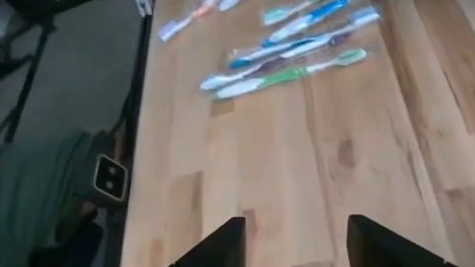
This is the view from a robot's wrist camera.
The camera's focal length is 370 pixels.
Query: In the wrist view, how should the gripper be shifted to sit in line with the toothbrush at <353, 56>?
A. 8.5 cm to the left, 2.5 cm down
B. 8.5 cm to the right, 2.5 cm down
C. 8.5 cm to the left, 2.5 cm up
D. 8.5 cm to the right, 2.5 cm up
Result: D
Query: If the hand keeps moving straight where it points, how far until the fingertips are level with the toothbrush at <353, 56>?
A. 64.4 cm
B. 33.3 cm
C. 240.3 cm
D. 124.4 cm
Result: B
